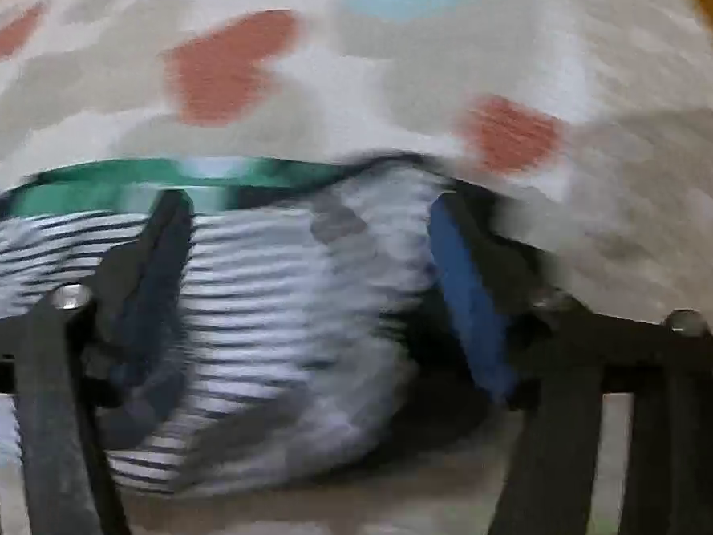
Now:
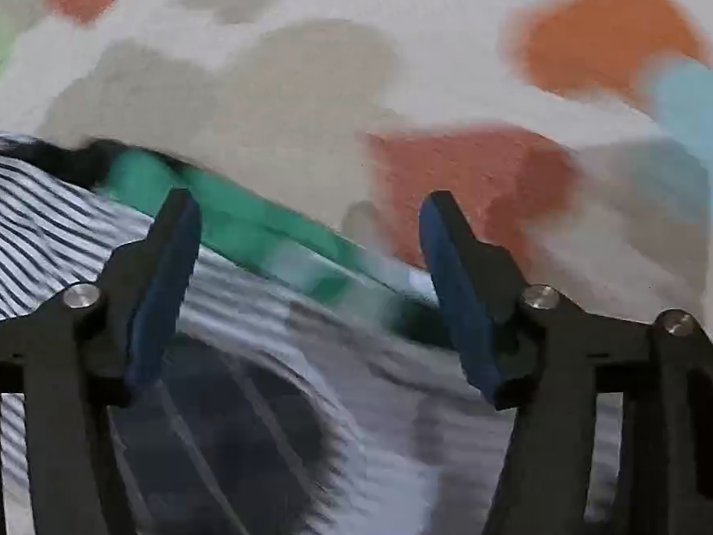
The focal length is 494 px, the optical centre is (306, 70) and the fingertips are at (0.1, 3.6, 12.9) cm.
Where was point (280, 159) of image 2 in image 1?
[111, 82]
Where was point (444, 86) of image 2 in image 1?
[216, 6]
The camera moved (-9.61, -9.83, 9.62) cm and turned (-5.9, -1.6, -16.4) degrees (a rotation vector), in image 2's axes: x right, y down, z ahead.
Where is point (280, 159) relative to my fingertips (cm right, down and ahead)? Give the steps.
Same point in image 1: (111, 82)
Lens distortion: small
With the camera's turn undone = (111, 82) rotated by (5.9, 1.6, 16.4) degrees = (137, -22)
Shift in y = -22 - 159 = -181 px
Pixels from centre = -22 - 70 = -92 px
Depth = (focal length * move down - pixels from centre * move ahead) / shift = (494 * (-9.83) - (-92) * 9.62) / (-181) = (-4856.02 - (-885.04)) / (-181) = -3970.98 / (-181) = 21.9 cm
Right of the camera = (x - centre x) * depth / focal length = (280 - 306) * 21.9 / 494 = -1.2 cm
Down from the camera = (y - centre y) * depth / focal length = (159 - 70) * 21.9 / 494 = 3.9 cm
From the fingertips = (right, down, depth) - fingertips = (-1.2, 3.9, 21.9) - (0.1, 3.6, 12.9) = (-1.3, 0.3, 9.0) cm
Between the fingers? no
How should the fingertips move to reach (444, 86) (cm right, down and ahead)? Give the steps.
Same point in image 1: (216, 6)
Lens distortion: small
With the camera's turn undone = (216, 6) rotated by (5.9, 1.6, 16.4) degrees = (258, -67)
Shift in x = 258 - 444 = -186 px
Pixels from centre = 258 - 306 = -48 px
Depth = (focal length * move right - pixels from centre * move ahead) / shift = (494 * (-9.61) - (-48) * 9.62) / (-186) = (-4747.34 - (-461.76)) / (-186) = -4285.58 / (-186) = 23.0 cm
Right of the camera ~ 6.7 cm
Down from the camera ~ 0.7 cm
From the fingertips = (right, down, depth) - fingertips = (6.7, 0.7, 23.0) - (0.1, 3.6, 12.9) = (6.6, -2.9, 10.1) cm
Between the fingers? no
